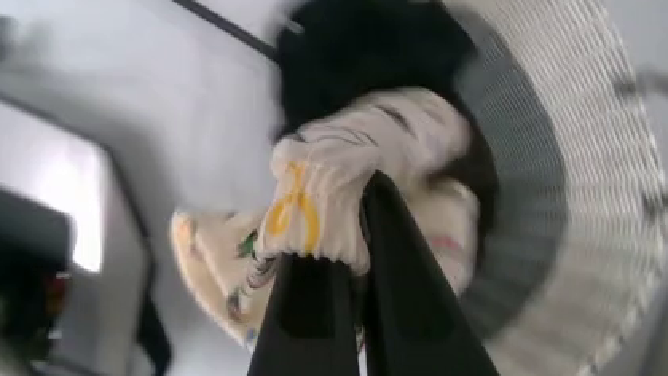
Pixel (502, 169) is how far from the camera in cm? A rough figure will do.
82
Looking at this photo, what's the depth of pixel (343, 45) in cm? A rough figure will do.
45
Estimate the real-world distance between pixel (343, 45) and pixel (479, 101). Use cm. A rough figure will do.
41
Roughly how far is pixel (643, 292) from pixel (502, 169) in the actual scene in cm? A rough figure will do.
31
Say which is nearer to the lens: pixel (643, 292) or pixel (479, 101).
pixel (643, 292)
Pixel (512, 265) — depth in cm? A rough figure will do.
75
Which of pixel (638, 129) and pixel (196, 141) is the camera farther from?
pixel (196, 141)
